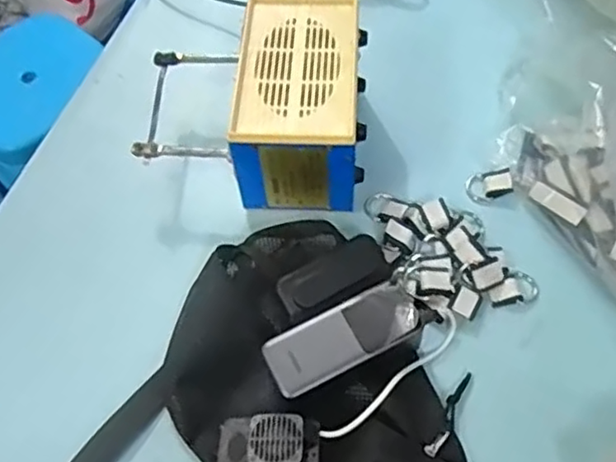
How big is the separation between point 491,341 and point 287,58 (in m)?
0.32

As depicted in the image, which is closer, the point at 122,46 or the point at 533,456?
the point at 533,456

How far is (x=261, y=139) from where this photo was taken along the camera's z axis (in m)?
0.54

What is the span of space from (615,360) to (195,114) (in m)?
0.49

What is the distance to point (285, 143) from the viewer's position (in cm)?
54.1

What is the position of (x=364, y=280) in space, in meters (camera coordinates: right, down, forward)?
(0.050, 0.043, 0.562)

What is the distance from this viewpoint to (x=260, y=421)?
1.634 ft

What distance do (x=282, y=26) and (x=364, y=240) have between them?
219 mm

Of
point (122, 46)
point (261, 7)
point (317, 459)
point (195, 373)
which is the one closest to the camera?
point (317, 459)

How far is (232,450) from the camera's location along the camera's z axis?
1.621 ft

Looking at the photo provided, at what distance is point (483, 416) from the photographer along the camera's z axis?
535 millimetres

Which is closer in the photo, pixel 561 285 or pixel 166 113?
pixel 561 285

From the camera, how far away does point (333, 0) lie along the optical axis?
0.62 metres

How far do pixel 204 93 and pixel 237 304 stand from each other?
10.27 inches

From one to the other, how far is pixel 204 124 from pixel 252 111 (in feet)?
0.61

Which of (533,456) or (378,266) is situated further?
(378,266)

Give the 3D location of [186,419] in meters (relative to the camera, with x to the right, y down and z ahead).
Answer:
(-0.100, 0.156, 0.537)

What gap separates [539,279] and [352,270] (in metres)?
0.18

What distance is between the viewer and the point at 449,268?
0.59 metres

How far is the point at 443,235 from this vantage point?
61.0cm

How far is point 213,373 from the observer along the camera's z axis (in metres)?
0.55

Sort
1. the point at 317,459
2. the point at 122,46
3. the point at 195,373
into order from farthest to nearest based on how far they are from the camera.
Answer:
1. the point at 122,46
2. the point at 195,373
3. the point at 317,459

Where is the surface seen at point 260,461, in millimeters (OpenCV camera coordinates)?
(-34, 170, 478)
